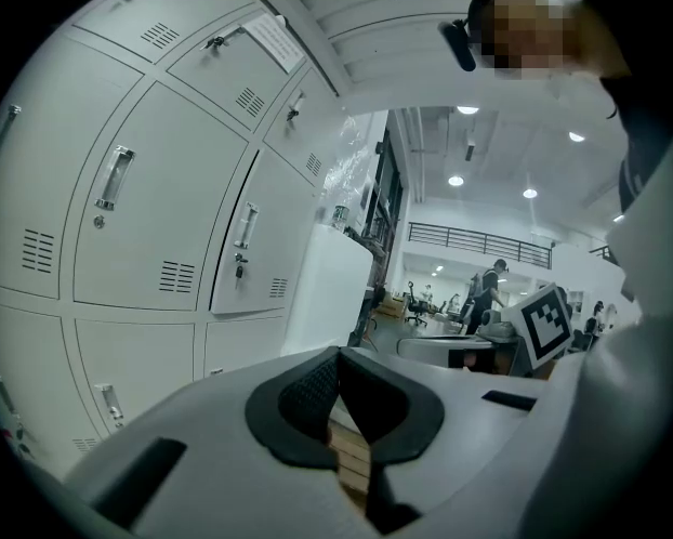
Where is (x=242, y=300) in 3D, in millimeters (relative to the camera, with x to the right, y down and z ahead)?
(-249, 83, 397)

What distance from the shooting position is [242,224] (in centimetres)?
35.8

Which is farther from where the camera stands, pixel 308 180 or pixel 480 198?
pixel 480 198

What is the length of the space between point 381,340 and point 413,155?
5.09m

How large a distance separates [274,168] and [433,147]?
17.530 feet

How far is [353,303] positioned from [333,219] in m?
0.48

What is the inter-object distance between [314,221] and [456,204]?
21.415 ft

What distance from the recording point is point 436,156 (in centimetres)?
379.3

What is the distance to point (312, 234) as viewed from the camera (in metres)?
0.61

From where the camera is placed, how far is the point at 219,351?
36.1 centimetres

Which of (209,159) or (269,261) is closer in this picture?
(209,159)

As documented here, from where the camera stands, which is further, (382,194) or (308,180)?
(382,194)

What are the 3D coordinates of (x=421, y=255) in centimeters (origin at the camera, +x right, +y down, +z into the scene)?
(290.7, -46.3, 520.8)

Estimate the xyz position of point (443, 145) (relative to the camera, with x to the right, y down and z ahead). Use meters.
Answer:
(2.928, -3.407, 3.357)

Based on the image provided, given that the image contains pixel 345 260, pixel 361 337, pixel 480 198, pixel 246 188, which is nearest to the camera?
pixel 246 188

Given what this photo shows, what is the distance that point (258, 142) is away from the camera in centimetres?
33.6

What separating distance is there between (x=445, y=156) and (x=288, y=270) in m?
5.63

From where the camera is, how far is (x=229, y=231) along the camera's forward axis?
1.109 feet

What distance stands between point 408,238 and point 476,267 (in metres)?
2.57

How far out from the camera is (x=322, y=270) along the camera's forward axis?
2.056ft

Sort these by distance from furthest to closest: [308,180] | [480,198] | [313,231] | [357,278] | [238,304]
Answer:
[480,198] → [357,278] → [313,231] → [308,180] → [238,304]

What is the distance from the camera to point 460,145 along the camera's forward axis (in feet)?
10.11

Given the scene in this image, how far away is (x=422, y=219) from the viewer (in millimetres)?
5391
